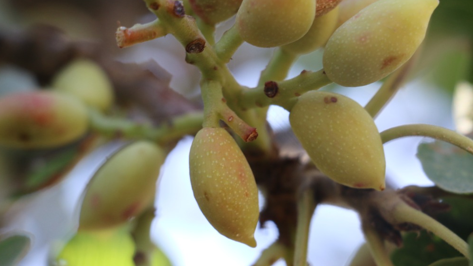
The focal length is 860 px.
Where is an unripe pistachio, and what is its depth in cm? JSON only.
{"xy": [224, 184], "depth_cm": 15.2}
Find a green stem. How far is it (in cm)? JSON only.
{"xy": [468, 147], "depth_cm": 16.3}
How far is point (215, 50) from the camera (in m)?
0.163
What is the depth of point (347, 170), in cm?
15.9
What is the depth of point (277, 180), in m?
0.203
